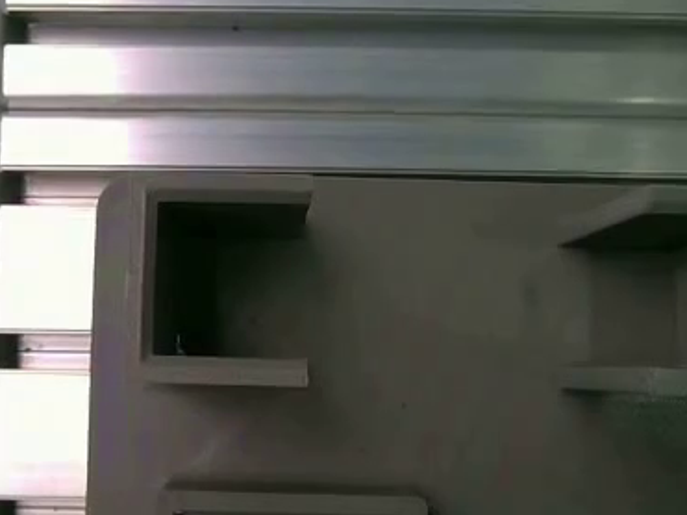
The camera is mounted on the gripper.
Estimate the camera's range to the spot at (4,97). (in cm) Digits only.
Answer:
17.6
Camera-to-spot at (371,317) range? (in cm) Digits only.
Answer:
17.4
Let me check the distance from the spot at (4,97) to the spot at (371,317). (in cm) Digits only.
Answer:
10.5
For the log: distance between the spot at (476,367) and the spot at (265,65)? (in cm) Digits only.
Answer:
9.0
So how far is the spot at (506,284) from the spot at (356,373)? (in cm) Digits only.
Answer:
4.1
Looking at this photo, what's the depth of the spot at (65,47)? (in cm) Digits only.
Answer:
18.0
